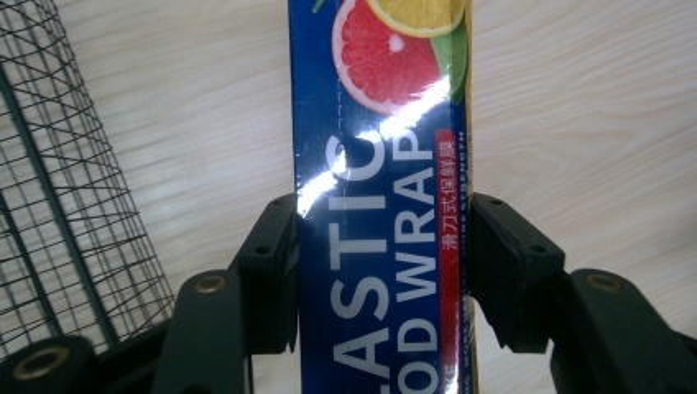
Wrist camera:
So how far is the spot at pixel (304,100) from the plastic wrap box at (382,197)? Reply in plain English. I get 3 cm.
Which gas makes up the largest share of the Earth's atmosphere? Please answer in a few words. Nitrogen
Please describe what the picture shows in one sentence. A black two-fingered gripper holds a blue box of plastic food wrap decorated with citrus fruit above a pale wood-grain surface, with a dark wire mesh object at the left.
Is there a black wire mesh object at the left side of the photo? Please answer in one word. Yes
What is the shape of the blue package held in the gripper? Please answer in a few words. A long rectangular box
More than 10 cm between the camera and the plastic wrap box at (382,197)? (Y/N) N
